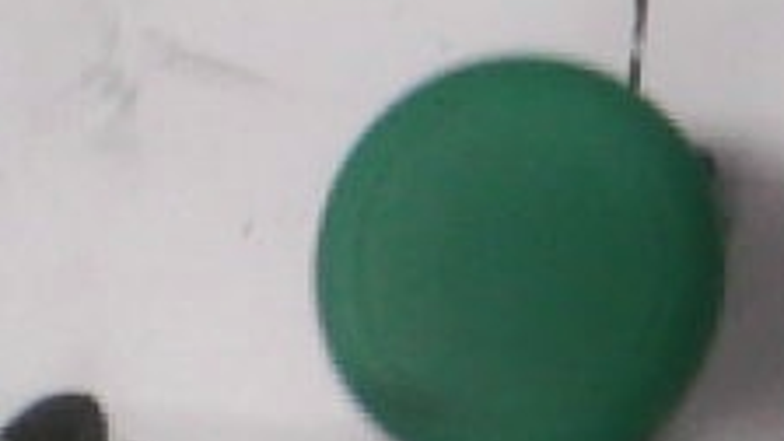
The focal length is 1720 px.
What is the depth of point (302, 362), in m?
0.226
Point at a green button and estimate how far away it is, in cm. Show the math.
Pixel: (523, 232)
Opposite edges: (316, 267), (719, 267)
Span in the image = 719 - 316 = 403 px
Actual span ≈ 3.7 cm
Distance from the camera = focal length × actual span / span in the image = 1720 × 3.7 / 403 = 15.8 cm
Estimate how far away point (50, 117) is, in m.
0.239
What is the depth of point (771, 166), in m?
0.231
